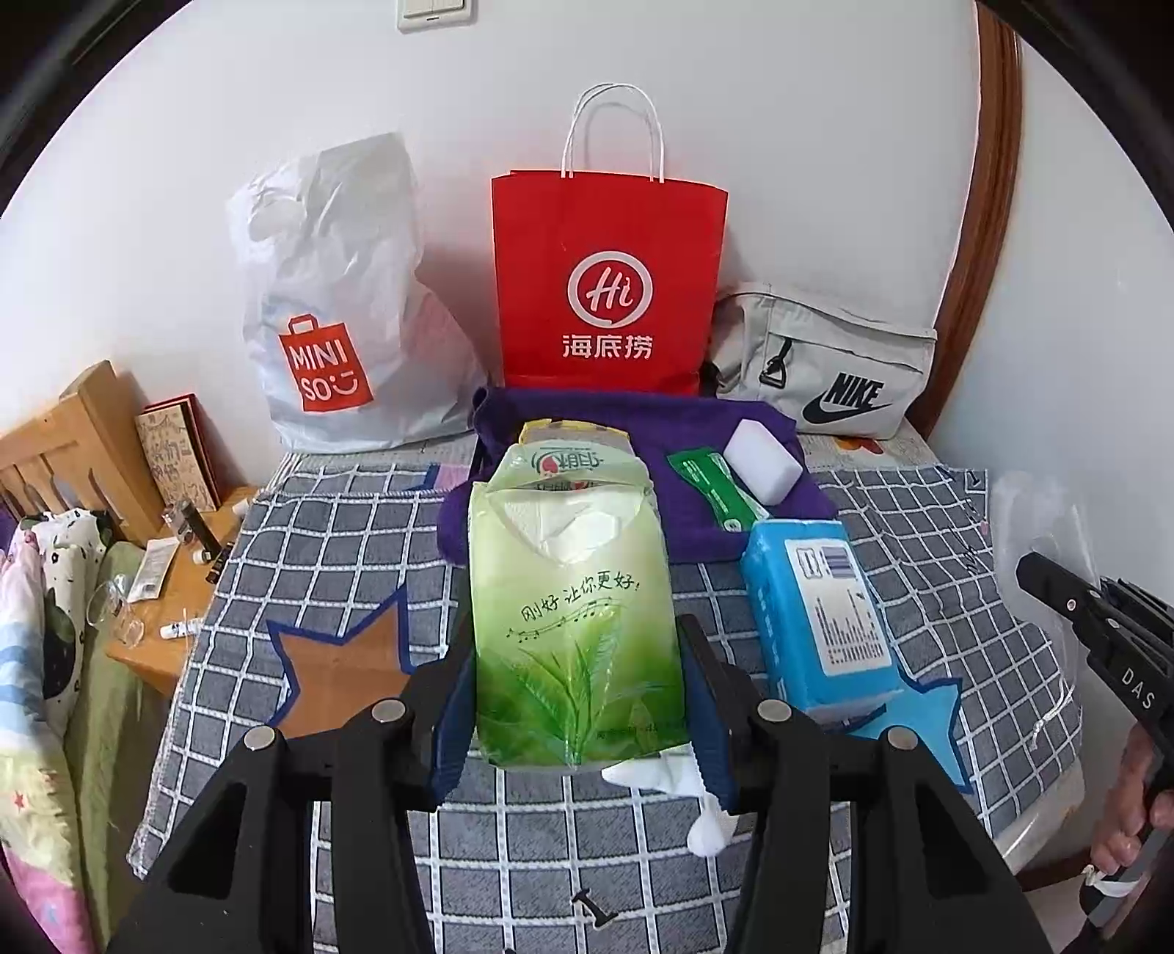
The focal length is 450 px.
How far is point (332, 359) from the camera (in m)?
0.349
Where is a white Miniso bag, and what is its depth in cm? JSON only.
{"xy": [360, 359], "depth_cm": 35.5}
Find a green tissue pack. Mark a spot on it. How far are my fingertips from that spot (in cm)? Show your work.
Where the fingertips would meet: pixel (579, 627), depth ≈ 13.1 cm
Green tissue pack: pixel (569, 568), depth ≈ 10.9 cm
Ahead = object depth − fingertip depth = 10.9 − 13.1 = -2.2 cm
Right of the fingertips ≈ -0.2 cm
Down from the fingertips ≈ -2.1 cm
Straight-line distance = √(ahead² + right² + down²) = √((-2.2)² + (-0.2)² + (-2.1)²) = 3.0 cm
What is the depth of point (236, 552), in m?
0.351
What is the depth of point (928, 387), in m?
0.616
